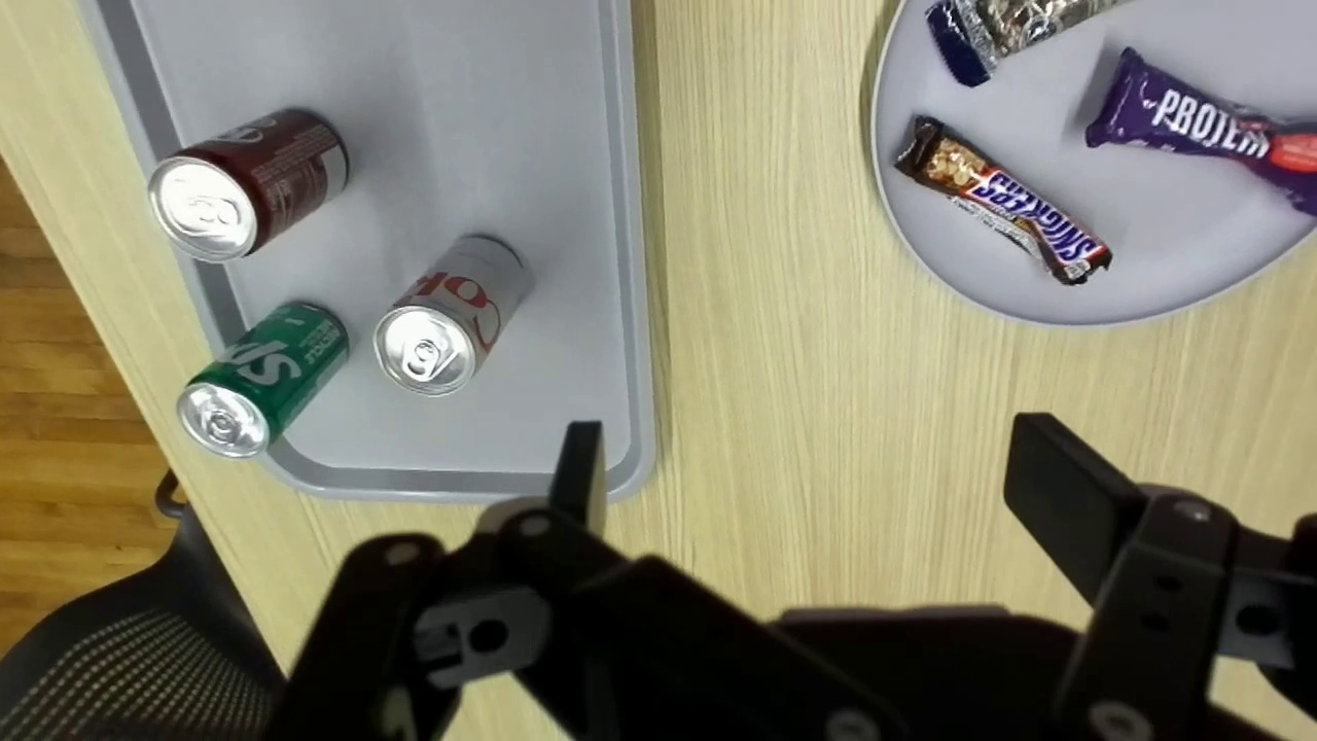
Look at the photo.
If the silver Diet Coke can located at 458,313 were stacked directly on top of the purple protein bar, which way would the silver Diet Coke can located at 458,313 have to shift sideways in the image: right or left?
Right
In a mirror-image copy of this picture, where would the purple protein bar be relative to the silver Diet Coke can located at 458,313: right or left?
Left
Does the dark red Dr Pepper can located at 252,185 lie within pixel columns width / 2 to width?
No
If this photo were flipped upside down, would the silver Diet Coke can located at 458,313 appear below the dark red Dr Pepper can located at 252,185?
No
